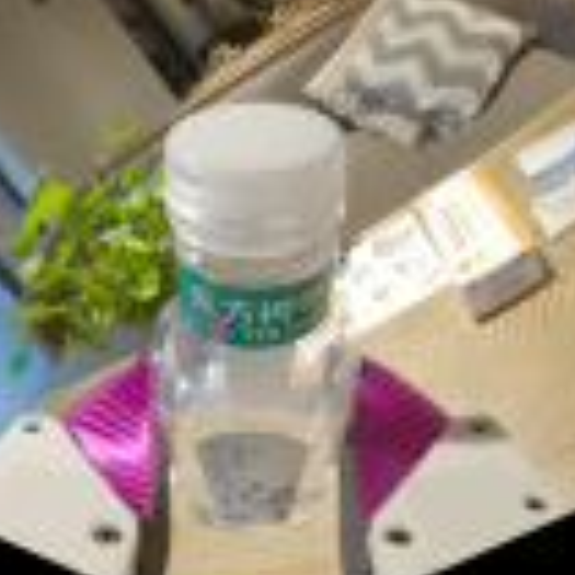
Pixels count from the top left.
<question>Would you say the spot at column 353, row 161 lies more than 0.67 metres from where the camera is?</question>
<answer>Yep.</answer>
<question>Could you check if the spot at column 561, row 84 is closer to the camera than 2 metres?</question>
<answer>Yep.</answer>
<question>What distance separates the spot at column 358, row 41 from the camera?</question>
<answer>1.194 metres.</answer>
<question>the depth at the spot at column 484, row 325?</question>
<answer>0.394 metres.</answer>
<question>Along the viewing direction, how far away is the spot at column 24, row 194?</question>
<answer>1.682 metres.</answer>
<question>closer one? the spot at column 101, row 145 / the spot at column 402, row 2</question>
<answer>The spot at column 402, row 2.</answer>
<question>how far between the spot at column 484, row 325 and the spot at column 561, row 84</question>
<answer>0.812 metres.</answer>
<question>Straight-line distance, the spot at column 101, row 145 to the spot at column 358, row 41?</question>
<answer>1.559 metres.</answer>
